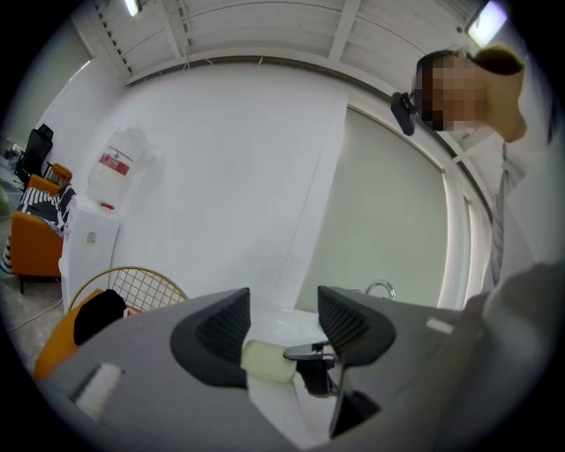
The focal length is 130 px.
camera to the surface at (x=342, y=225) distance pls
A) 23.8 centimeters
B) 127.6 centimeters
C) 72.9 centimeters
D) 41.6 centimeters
C
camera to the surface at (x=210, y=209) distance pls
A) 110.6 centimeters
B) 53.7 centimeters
B
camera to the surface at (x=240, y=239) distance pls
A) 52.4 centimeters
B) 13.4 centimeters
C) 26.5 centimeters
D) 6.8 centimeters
A
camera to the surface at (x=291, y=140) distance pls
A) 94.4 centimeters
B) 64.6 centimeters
B
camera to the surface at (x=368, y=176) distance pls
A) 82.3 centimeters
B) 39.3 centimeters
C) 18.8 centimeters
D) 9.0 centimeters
A
